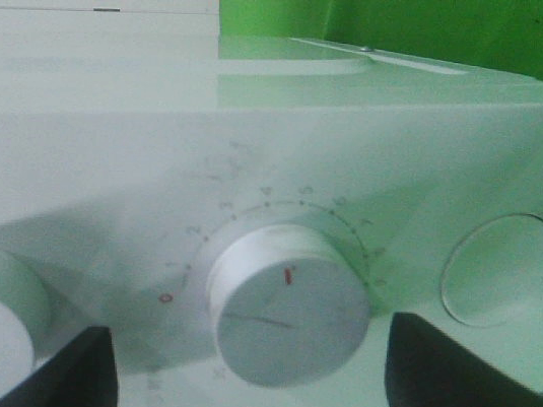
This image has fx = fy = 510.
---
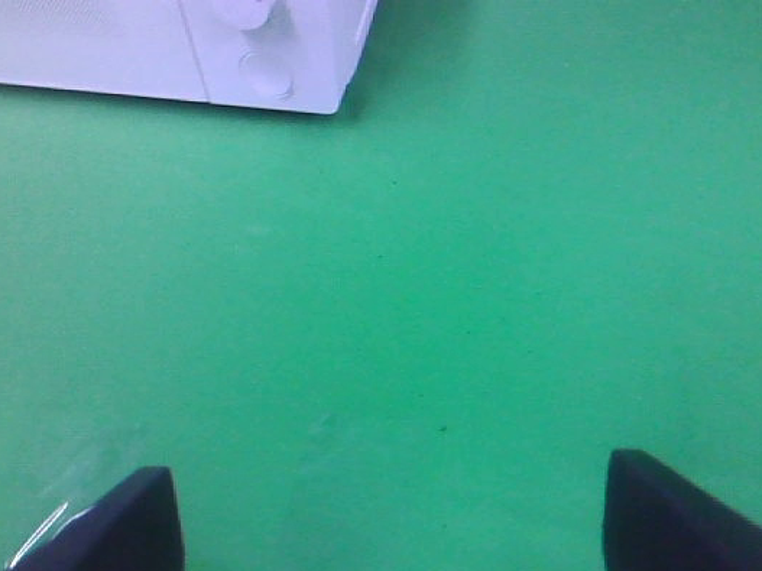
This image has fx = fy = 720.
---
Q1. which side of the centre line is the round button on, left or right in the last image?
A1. Left

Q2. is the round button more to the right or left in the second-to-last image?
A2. Right

